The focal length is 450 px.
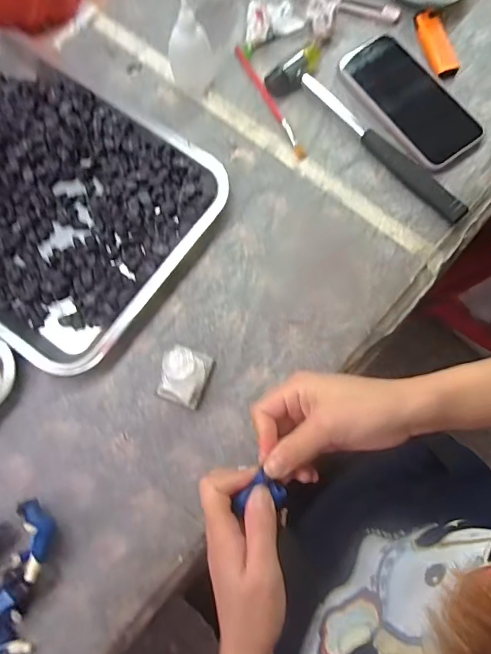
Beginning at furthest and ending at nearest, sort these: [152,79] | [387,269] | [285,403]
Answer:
[152,79] → [387,269] → [285,403]

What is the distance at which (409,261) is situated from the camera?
457 mm

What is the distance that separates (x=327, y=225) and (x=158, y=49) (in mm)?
280

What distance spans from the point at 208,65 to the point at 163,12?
0.12m

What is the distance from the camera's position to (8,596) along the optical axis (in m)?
0.36

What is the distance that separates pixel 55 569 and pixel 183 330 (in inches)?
9.33

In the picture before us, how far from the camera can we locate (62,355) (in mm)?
421

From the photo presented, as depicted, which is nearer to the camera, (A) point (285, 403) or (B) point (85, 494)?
(A) point (285, 403)

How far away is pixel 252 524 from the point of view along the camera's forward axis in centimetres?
28.8

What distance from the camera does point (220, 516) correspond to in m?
0.29

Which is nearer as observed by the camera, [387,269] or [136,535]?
[136,535]

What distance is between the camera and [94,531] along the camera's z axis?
0.39 meters

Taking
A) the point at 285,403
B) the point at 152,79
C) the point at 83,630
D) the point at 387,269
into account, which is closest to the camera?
the point at 285,403

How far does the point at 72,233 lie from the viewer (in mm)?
454

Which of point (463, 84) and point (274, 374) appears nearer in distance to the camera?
point (274, 374)

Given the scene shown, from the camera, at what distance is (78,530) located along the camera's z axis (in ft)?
1.28

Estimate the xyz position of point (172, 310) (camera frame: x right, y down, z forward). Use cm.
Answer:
(-7.2, -1.6, 44.3)

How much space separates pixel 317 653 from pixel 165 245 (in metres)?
0.36

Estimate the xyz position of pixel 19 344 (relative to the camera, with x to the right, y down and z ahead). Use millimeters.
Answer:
(-211, 17, 417)

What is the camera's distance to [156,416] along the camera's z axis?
1.367 ft

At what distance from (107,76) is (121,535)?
466 mm

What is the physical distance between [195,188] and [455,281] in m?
0.79

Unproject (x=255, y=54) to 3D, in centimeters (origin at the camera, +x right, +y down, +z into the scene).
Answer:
(1.0, -30.1, 51.4)
